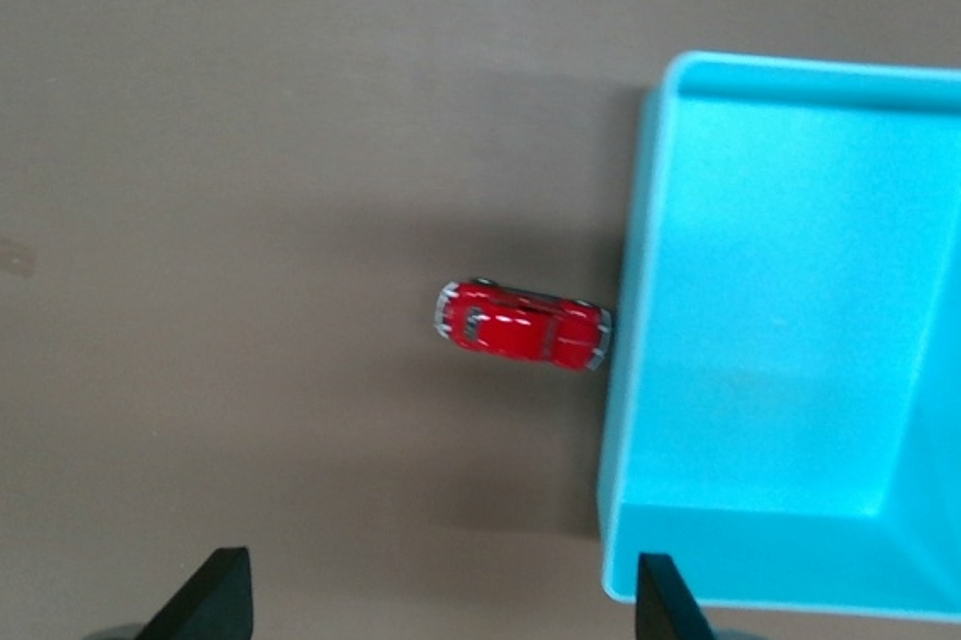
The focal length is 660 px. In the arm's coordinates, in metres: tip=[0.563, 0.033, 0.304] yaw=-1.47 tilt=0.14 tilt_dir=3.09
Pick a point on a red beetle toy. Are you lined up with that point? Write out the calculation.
Red beetle toy: at (486, 318)
Where the gripper would land: (480, 316)
Offset right in the image ≈ 0.004 m
Offset up in the image ≈ 0.000 m
Image right, in the arm's axes = (cos(yaw), sin(yaw)) = (cos(-1.47), sin(-1.47)) = (0.101, -0.995)
Image up, in the arm's axes = (-sin(yaw), cos(yaw)) = (0.995, 0.101)
Move = offset right × image right + offset up × image up = 0.004 × (0.101, -0.995) + 0.000 × (0.995, 0.101) = (0.000, -0.004) m
New position = tip + move = (0.563, 0.033) + (0.000, -0.004) = (0.563, 0.029) m
Distance to move = √(0.000² + (-0.004)²) = 0.004 m
Lined up (within 0.02 m)? 0.004 < 0.02, so yes
